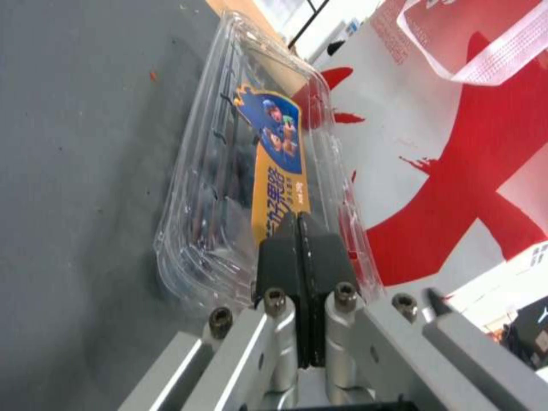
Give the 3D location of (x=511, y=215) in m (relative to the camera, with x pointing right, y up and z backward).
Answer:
(0.186, -0.005, -0.214)

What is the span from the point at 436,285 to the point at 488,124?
112 millimetres

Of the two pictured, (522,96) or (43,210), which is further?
(522,96)

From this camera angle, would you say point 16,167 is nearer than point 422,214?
Yes

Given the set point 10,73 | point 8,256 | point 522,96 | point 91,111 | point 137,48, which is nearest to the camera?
point 8,256

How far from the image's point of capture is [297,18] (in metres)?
2.724

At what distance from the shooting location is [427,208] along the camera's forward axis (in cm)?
25.3

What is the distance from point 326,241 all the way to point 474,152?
19.2 centimetres

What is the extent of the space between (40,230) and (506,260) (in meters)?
0.287

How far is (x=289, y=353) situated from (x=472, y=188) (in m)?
0.218

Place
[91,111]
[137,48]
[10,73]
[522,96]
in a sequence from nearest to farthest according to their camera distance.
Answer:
[10,73]
[91,111]
[137,48]
[522,96]

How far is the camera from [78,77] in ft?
0.443

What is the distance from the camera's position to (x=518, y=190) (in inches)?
8.43

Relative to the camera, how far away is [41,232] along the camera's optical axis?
9.5 cm

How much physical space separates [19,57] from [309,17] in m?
2.937

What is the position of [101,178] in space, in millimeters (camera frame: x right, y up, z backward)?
(-76, 10, -122)

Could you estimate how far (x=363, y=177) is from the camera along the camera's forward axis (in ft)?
0.988

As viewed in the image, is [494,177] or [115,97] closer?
[115,97]

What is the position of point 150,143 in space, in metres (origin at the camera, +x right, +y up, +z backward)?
(-0.069, 0.027, -0.156)

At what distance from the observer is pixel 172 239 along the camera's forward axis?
14.1 cm

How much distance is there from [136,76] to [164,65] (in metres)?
0.035

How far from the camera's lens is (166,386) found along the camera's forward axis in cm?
7.2

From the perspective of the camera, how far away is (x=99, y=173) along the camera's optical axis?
0.122m
